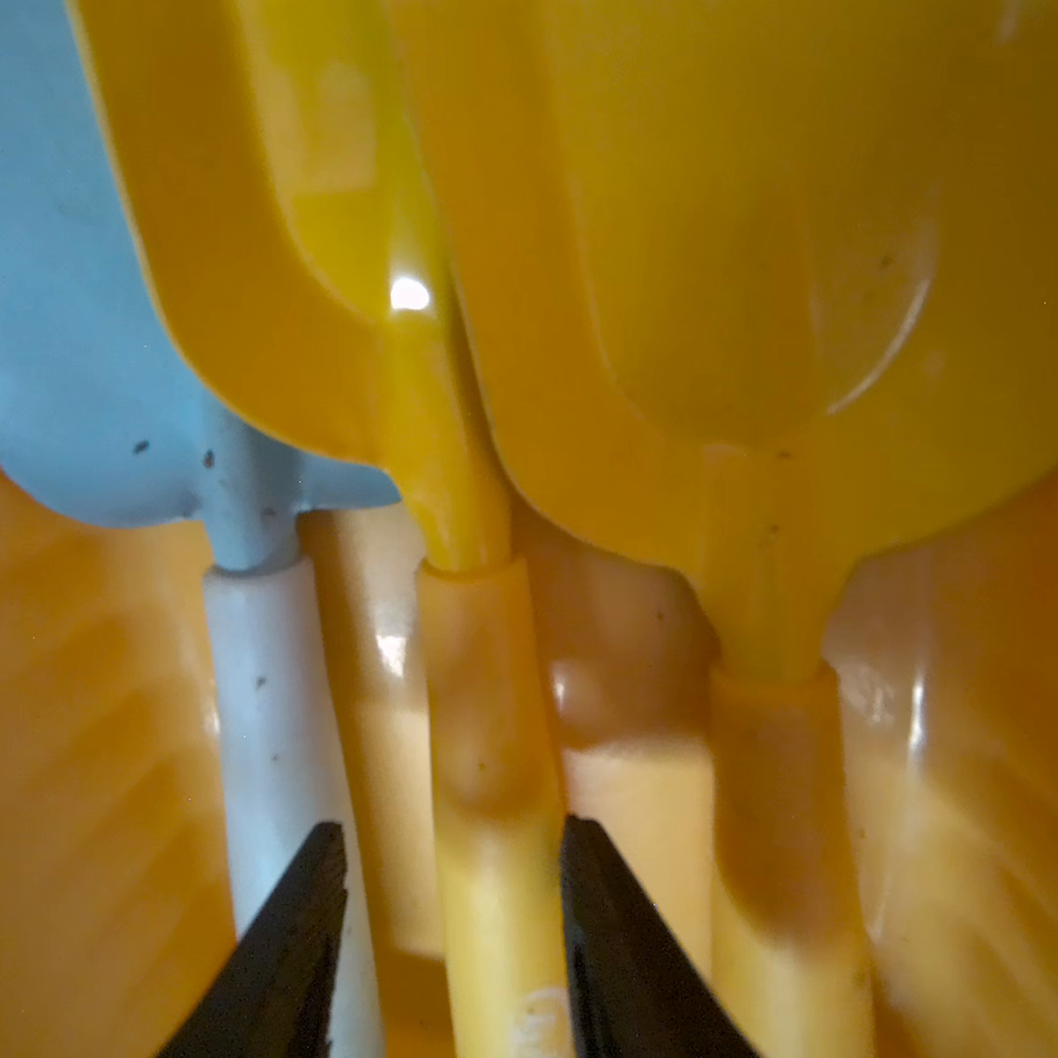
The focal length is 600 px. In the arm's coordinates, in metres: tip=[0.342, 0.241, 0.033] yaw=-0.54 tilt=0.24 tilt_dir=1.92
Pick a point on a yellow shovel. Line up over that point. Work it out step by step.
Yellow shovel: pixel (823, 236)
Where the gripper would land: (458, 858)
Offset right in the image ≈ 0.042 m
Offset up in the image ≈ 0.086 m
Image right, in the arm's axes = (cos(yaw), sin(yaw)) = (cos(-0.54), sin(-0.54)) = (0.858, -0.514)
Image up, in the arm's axes = (-sin(yaw), cos(yaw)) = (0.514, 0.858)
Move = offset right × image right + offset up × image up = 0.042 × (0.858, -0.514) + 0.086 × (0.514, 0.858) = (0.080, 0.052) m
Goal = tip + move = (0.342, 0.241) + (0.080, 0.052) = (0.422, 0.293) m
Distance to move = √(0.080² + 0.052²) = 0.095 m
Already lined up (within 0.02 m)? 0.095 ≥ 0.02, so no
